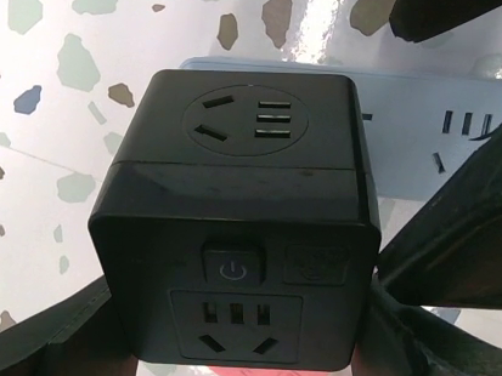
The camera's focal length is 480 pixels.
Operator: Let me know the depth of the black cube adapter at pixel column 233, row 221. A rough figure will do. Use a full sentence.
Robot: In this image, the depth of the black cube adapter at pixel column 233, row 221 is roughly 3in.
